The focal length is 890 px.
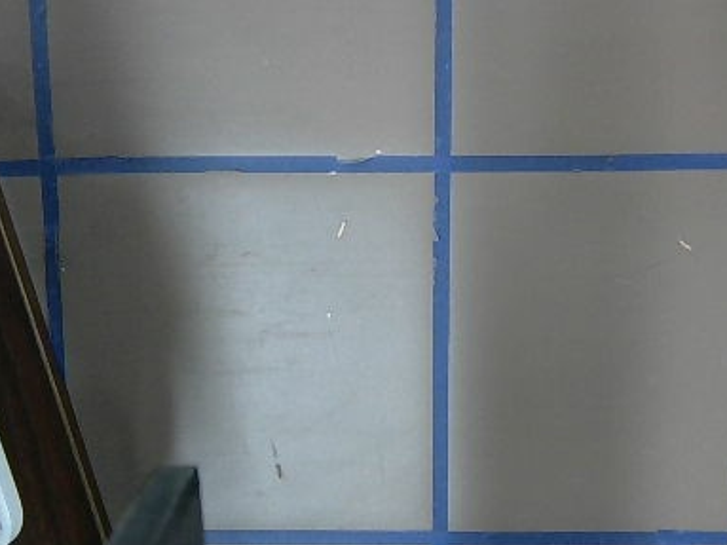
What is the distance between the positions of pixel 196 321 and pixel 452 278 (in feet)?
0.518

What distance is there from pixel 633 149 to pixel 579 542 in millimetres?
244

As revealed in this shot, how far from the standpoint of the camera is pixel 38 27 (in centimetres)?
52.7

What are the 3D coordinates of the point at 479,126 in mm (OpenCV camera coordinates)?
(68, -86, 517)

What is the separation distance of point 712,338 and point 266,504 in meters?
0.292

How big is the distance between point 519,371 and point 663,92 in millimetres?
185

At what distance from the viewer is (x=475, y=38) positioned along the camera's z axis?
0.510m

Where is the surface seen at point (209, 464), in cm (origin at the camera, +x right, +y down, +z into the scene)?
(-9.5, 11.9, 55.8)

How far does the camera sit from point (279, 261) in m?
0.537

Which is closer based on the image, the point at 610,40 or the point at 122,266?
the point at 610,40

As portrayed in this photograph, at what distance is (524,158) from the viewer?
51.8 centimetres

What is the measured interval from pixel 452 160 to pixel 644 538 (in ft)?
0.864

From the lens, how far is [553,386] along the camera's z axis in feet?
1.761

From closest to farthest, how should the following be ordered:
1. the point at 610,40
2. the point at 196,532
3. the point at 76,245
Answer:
the point at 196,532 < the point at 610,40 < the point at 76,245

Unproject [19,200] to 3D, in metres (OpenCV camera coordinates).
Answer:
(-0.206, -0.043, 0.542)

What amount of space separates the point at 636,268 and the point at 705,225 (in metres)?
0.047

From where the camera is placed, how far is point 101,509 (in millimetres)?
560

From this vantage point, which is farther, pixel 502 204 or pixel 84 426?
pixel 84 426

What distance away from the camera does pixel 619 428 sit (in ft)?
1.764

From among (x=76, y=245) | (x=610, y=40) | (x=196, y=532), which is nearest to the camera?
(x=196, y=532)

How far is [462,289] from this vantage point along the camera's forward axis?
53.2 cm

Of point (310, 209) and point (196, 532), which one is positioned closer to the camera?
point (196, 532)

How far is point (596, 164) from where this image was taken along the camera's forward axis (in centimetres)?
51.5
